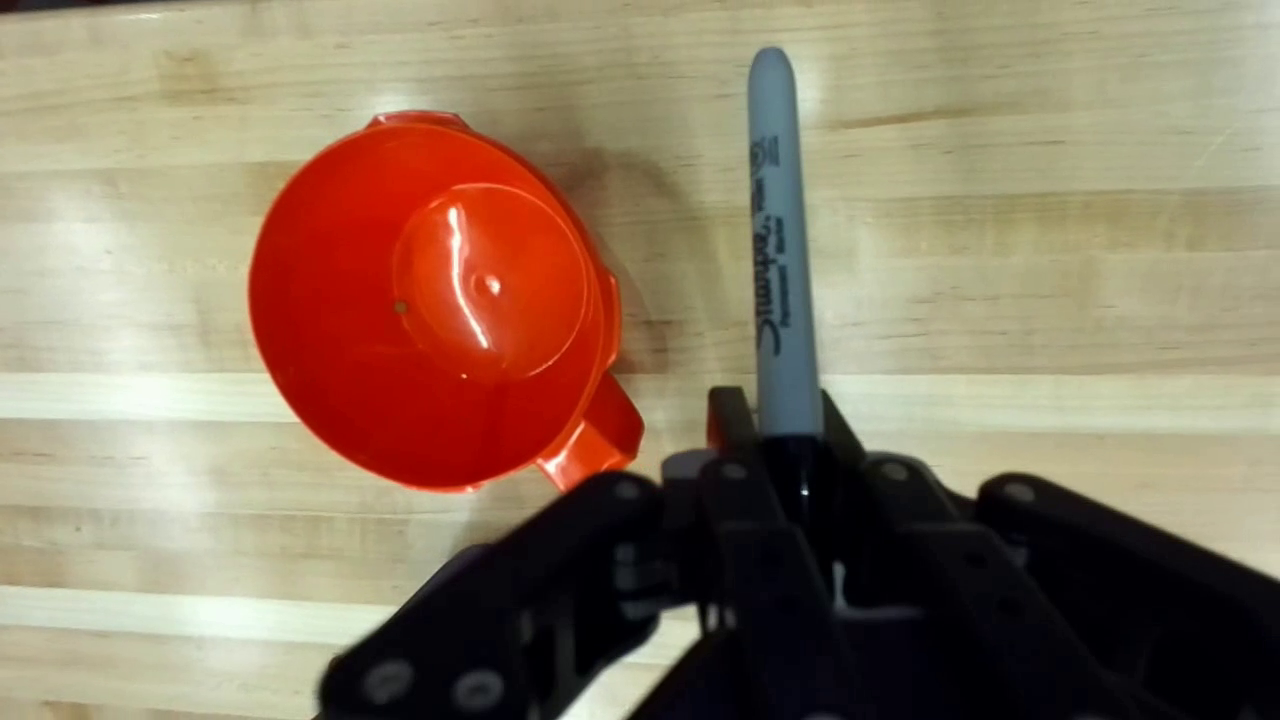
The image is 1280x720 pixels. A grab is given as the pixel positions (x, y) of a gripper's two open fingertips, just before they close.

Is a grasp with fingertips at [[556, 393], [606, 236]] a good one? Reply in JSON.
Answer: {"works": false, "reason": "too_narrow"}

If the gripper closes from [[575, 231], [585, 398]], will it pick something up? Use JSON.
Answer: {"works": false, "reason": "too_narrow"}

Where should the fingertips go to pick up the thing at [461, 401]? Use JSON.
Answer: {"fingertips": [[473, 334], [487, 488]]}

